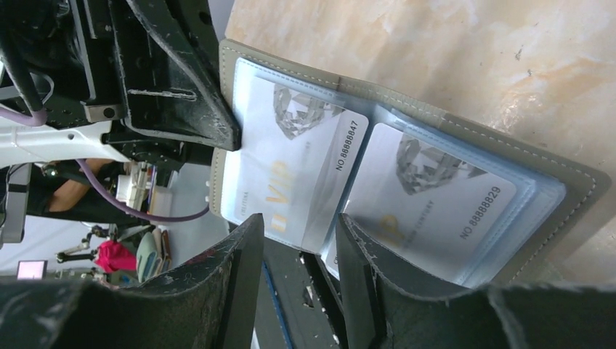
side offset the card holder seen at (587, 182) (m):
0.102 to the right
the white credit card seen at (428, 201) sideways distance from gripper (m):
0.052 to the right
